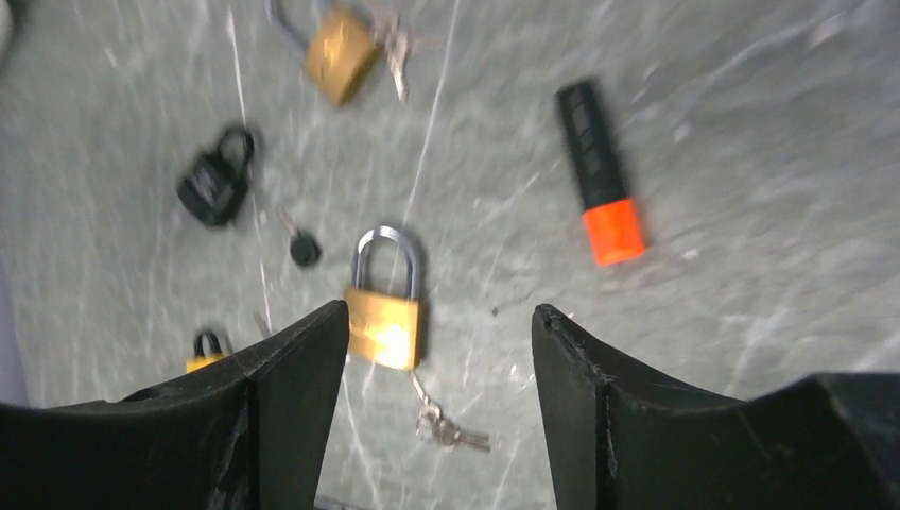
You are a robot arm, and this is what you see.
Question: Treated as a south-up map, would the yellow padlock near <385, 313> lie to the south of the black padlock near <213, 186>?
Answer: no

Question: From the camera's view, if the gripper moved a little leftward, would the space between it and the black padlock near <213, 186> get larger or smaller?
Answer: smaller

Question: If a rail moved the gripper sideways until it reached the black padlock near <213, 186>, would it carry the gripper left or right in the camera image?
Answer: left

